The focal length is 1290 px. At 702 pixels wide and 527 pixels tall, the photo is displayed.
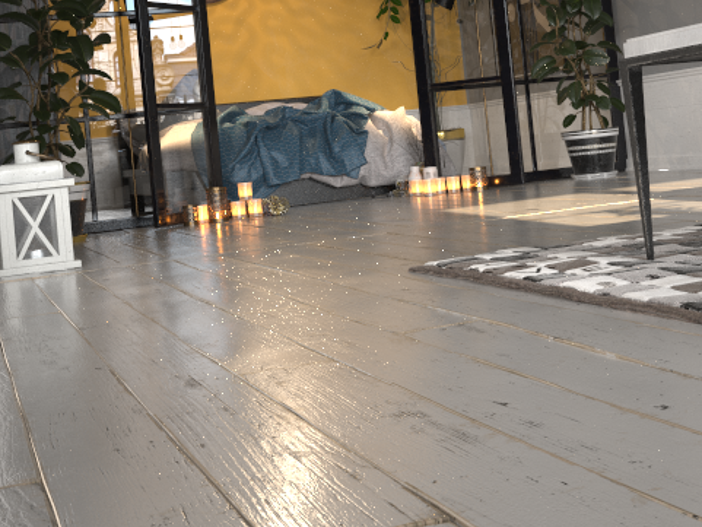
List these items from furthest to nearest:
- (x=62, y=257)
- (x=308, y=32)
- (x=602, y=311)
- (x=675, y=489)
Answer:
(x=308, y=32) → (x=62, y=257) → (x=602, y=311) → (x=675, y=489)

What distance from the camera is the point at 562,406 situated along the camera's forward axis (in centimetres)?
157

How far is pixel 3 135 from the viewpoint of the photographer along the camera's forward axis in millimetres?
7220

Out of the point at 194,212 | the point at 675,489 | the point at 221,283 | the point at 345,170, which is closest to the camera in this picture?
the point at 675,489

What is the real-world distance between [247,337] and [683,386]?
41.4 inches

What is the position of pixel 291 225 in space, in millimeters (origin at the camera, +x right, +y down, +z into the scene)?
(-275, -179, 6081)

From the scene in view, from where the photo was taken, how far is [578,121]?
821 cm

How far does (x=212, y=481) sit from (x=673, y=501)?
513 millimetres

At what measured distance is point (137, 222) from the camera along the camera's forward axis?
7.44 meters

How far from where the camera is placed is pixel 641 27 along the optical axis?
7895 mm

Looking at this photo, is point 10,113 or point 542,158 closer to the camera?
point 10,113

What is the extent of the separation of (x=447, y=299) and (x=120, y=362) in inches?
26.7

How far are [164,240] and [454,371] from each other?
13.9 feet

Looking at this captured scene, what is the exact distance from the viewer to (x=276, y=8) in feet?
33.8

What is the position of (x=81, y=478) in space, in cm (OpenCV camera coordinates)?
(-29, 23, 150)

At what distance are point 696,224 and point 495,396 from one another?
232 centimetres

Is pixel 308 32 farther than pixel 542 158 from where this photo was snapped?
Yes

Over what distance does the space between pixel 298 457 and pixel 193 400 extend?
461mm

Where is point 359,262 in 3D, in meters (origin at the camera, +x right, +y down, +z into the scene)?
(0.03, -0.01, 3.79)

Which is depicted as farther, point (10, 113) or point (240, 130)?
point (240, 130)

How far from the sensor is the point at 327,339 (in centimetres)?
233

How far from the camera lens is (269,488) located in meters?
1.36

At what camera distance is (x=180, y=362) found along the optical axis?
2267mm
